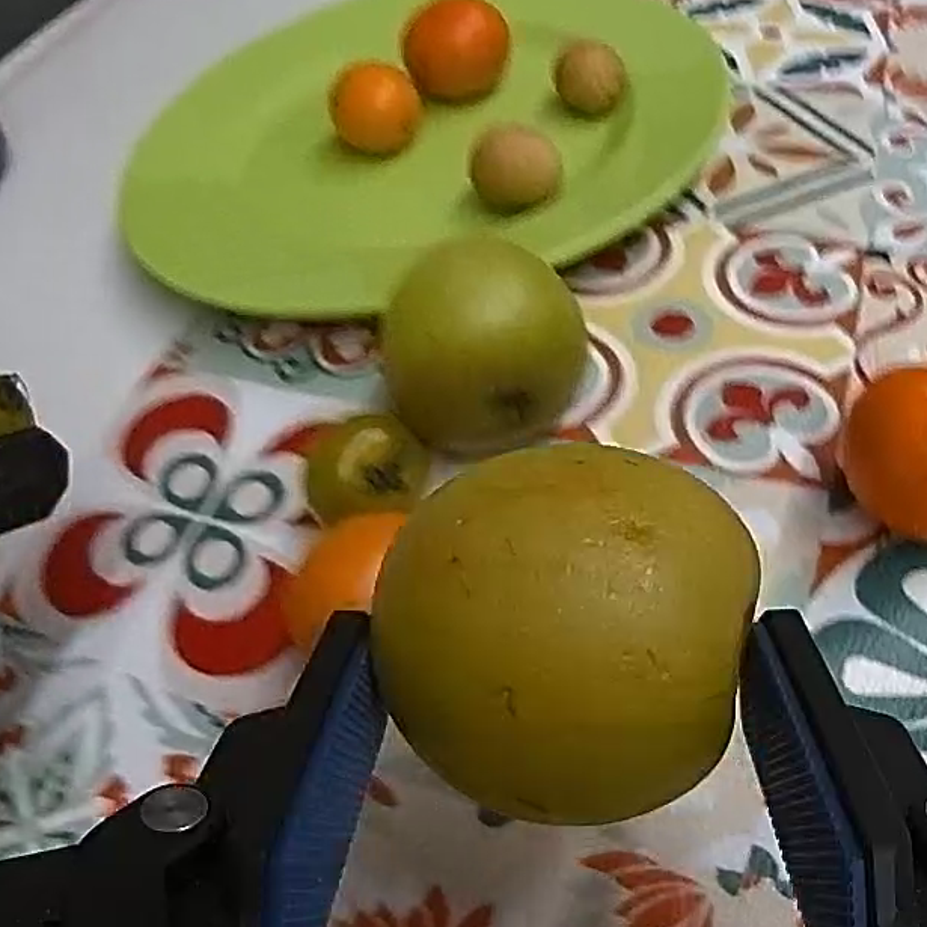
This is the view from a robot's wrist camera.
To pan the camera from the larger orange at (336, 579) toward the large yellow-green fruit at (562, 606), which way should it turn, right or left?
right
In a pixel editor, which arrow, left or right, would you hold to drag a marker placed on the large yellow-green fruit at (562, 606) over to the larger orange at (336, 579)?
left
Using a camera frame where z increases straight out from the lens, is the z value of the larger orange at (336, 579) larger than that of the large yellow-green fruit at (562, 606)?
yes
